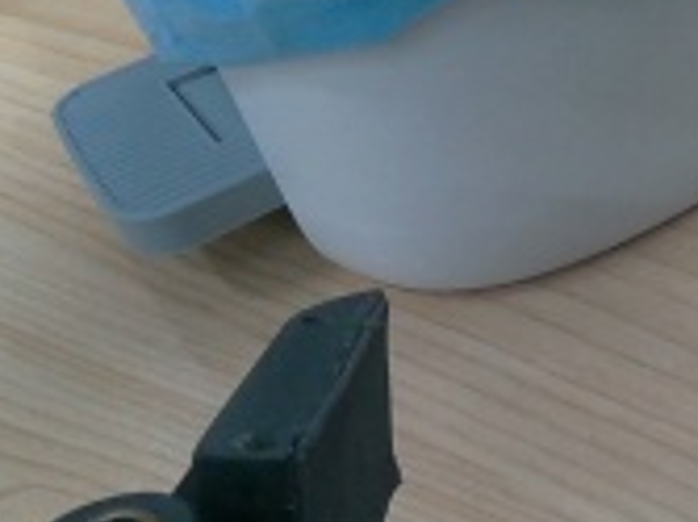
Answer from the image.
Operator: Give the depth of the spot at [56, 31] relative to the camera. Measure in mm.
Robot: 341mm
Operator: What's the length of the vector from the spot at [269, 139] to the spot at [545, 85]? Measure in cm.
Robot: 5.5cm
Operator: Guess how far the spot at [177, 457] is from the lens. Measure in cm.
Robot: 18.8cm
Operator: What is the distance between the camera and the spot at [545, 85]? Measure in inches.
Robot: 6.1in
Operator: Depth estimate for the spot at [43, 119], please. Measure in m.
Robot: 0.299m
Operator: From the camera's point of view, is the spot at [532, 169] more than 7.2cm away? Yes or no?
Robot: yes
